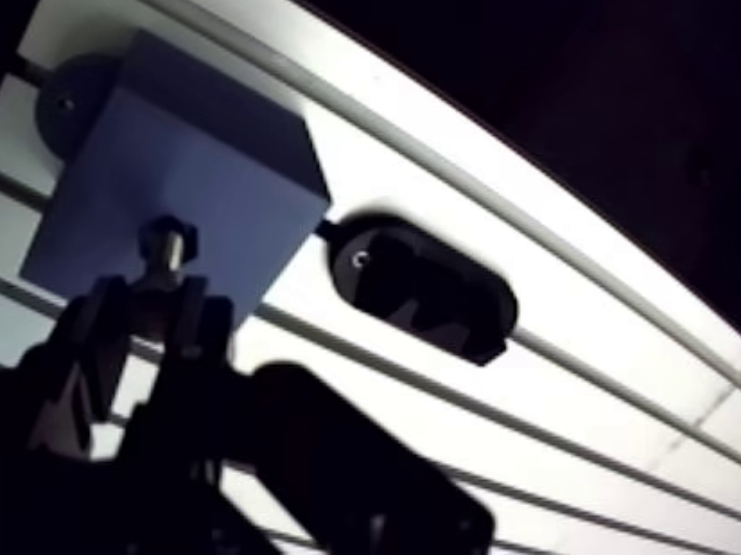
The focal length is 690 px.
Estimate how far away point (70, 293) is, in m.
0.22
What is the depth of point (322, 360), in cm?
33.4
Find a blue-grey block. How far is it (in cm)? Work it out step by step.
Pixel: (198, 155)
Opposite edges: (77, 150), (286, 262)
Size in the image = sqrt((286 - 77)^2 + (262 - 150)^2) = 237 px
True size ≈ 7.4 cm
Depth = focal length * true size / size in the image = 690 * 7.4 / 237 = 21.5 cm
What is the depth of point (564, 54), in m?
1.22
